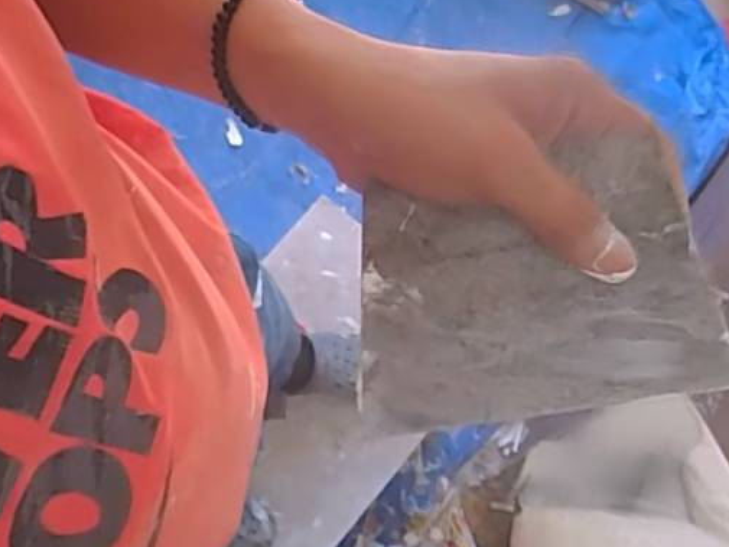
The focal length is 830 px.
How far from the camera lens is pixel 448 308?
0.317m

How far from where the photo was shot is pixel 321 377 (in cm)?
141.3

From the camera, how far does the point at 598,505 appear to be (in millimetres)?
294

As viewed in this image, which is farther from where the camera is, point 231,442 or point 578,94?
point 231,442

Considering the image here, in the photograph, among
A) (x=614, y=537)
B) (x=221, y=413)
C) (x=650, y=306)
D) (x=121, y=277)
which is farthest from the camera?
(x=221, y=413)

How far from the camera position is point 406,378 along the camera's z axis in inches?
12.64

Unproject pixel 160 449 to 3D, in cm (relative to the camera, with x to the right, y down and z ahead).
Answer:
(-8.6, 7.4, 35.5)

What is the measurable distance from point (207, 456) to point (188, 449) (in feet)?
0.068

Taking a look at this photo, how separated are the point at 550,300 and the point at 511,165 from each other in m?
0.062

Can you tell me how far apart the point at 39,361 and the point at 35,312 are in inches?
0.76

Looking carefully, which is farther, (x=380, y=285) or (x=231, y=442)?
(x=231, y=442)

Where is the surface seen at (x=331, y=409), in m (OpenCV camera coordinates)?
(-0.057, 0.235, 1.452)

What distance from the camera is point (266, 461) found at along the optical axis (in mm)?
1424

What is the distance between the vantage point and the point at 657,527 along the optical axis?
0.284m

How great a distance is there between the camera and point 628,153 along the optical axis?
307 millimetres

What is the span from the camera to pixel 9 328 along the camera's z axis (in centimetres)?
27.1

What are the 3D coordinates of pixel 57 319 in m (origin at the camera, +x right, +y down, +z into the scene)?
(-0.107, 0.016, 0.290)

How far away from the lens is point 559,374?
0.316m

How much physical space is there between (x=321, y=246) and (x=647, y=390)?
120.2 cm

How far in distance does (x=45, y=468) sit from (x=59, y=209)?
9.3 cm

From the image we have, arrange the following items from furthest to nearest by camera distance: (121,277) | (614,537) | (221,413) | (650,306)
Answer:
1. (221,413)
2. (121,277)
3. (650,306)
4. (614,537)

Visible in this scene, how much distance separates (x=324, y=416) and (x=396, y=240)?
1164 mm
